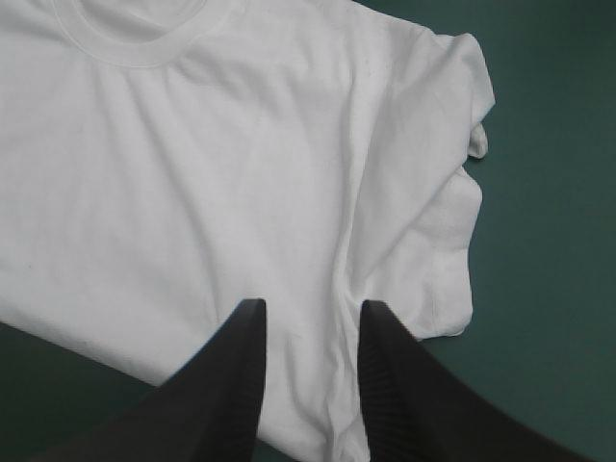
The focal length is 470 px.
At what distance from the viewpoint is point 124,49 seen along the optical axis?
393 mm

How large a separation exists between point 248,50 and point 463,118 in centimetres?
17.2

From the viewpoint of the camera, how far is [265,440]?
286 mm

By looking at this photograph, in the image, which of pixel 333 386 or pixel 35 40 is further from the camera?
pixel 35 40

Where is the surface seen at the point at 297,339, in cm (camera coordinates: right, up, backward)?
(-0.6, -8.3, -30.1)

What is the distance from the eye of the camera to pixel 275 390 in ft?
0.957

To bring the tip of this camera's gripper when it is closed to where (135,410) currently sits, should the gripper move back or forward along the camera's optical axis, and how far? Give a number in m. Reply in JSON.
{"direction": "back", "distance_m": 0.050}

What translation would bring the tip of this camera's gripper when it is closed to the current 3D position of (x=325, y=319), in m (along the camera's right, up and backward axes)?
(0.011, -0.039, -0.181)

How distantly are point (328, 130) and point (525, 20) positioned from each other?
0.164m

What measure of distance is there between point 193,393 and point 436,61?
1.068ft

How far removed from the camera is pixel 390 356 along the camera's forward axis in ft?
0.296

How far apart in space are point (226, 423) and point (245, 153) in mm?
287

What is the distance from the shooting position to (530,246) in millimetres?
302

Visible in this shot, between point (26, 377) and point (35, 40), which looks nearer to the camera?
point (26, 377)

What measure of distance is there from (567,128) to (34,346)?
0.389m

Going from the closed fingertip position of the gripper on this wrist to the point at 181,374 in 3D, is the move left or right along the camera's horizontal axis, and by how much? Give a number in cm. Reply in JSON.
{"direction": "left", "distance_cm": 2.3}

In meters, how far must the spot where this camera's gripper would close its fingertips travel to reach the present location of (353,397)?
0.185

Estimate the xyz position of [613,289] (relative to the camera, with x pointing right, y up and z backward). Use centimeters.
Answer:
(18.4, -4.8, -28.8)

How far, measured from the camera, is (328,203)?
32.8 centimetres

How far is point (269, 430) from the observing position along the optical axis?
283 mm

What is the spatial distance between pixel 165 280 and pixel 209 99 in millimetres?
141

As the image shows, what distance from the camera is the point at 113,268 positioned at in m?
0.335

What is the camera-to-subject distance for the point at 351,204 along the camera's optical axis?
1.060ft

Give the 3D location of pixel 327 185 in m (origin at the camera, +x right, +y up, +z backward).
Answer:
(0.014, 0.016, -0.332)
